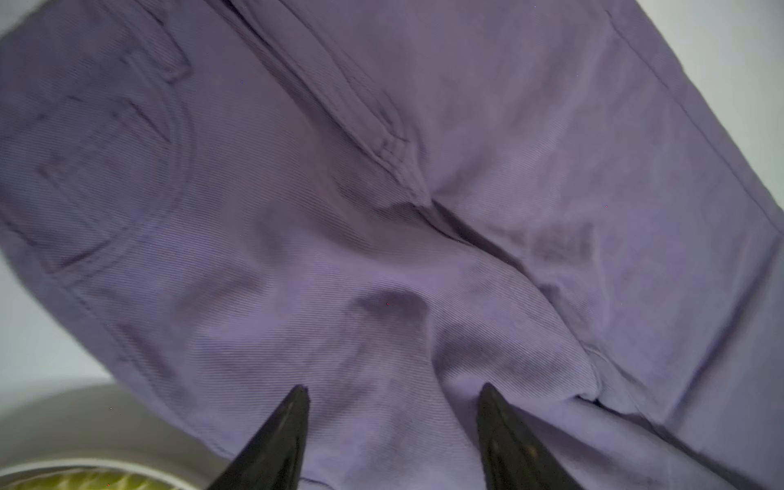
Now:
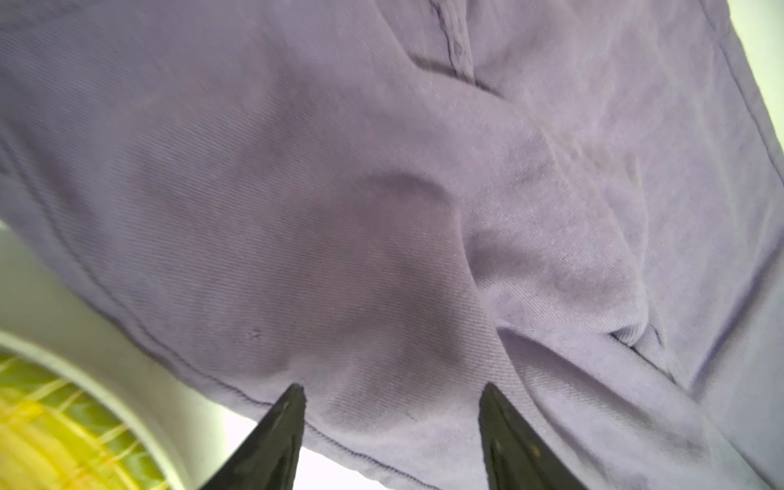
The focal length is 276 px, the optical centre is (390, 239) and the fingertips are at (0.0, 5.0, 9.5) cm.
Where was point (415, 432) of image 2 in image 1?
out of view
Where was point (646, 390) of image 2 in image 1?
[607, 438]
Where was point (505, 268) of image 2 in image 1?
[468, 360]
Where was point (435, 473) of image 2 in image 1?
out of view
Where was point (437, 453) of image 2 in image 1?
out of view
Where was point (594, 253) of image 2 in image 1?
[541, 341]
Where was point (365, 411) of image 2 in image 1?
[369, 483]
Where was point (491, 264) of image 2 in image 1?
[457, 357]
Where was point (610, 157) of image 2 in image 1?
[564, 238]
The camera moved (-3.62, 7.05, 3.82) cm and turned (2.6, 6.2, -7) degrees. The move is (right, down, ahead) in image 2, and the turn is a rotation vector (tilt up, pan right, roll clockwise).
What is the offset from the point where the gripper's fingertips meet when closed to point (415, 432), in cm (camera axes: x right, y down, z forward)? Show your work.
In image 1: out of view, so can't triangulate
Depth ≈ 12.4 cm
Right of the camera ≈ 1.1 cm
Down from the camera ≈ 8.1 cm
Offset = (right, down, depth) - fingertips = (1.1, 8.1, 12.4) - (0.0, 5.0, 9.5) = (1.1, 3.1, 2.9) cm
Between the fingers? no
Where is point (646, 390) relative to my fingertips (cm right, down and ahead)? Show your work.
In image 1: (607, 438)
Lens distortion: small
Corrected for the turn = (607, 438) rotated by (-2.6, -6.2, 7) degrees = (544, 465)
Parallax in x = 544 - 646 = -102 px
Pixels from centre = 544 - 390 = 154 px
Depth = (focal length * move right - pixels from centre * move ahead) / parallax = (276 * (-3.62) - 154 * 3.82) / (-102) = (-999.12 - 588.28) / (-102) = -1587.4 / (-102) = 15.6 cm
Right of the camera ≈ 14.6 cm
Down from the camera ≈ 8.1 cm
Offset = (right, down, depth) - fingertips = (14.6, 8.1, 15.6) - (0.0, 5.0, 9.5) = (14.6, 3.1, 6.1) cm
Between the fingers? no
